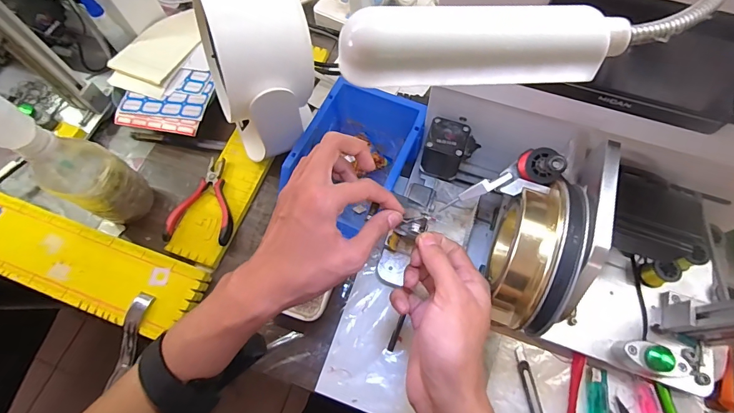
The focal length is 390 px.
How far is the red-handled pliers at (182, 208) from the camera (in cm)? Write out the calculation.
Edge pixels: (220, 156), (221, 246)
Physical size across the line of sight ≈ 11.3 cm
Size in the image = sqrt((221 - 220)^2 + (246 - 156)^2) = 90 px
Distance = focal length * physical size / size in the image = 390 * 11.3 / 90 = 49.0 cm
